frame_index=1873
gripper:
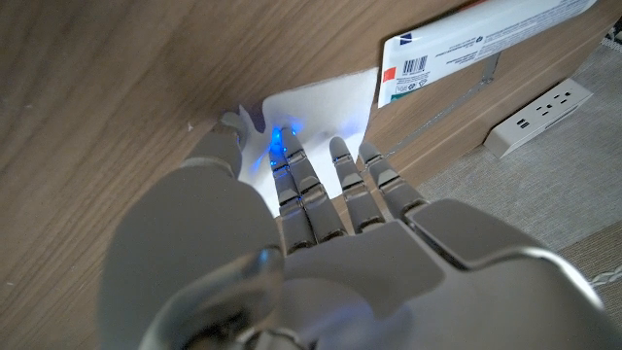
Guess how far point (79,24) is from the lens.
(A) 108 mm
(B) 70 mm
B
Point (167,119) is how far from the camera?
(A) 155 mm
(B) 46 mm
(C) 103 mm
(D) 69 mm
C
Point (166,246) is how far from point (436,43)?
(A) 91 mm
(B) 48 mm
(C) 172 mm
C
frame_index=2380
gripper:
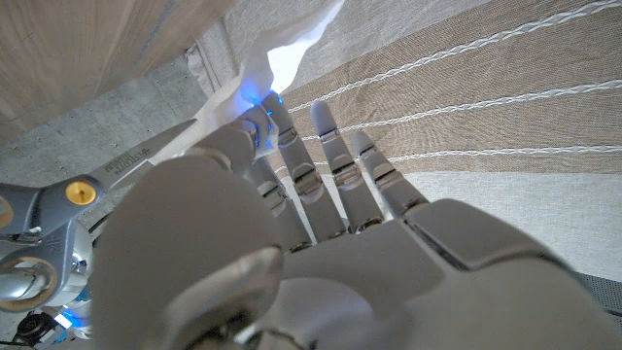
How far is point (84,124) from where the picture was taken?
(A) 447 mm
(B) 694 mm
B
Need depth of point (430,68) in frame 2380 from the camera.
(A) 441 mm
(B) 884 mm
A
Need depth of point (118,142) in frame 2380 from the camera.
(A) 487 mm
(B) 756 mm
B
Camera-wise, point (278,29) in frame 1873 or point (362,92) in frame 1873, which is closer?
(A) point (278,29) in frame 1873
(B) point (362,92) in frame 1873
A
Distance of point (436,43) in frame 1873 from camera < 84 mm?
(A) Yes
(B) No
B
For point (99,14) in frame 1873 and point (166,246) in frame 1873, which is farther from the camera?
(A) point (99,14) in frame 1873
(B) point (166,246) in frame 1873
A
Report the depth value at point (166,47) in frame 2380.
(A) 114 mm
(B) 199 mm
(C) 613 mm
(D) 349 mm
C
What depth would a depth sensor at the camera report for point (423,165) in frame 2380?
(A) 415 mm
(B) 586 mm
B
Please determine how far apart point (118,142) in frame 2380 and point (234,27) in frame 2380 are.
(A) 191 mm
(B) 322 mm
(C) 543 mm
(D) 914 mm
C
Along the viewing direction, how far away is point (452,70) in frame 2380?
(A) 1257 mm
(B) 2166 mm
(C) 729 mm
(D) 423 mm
D
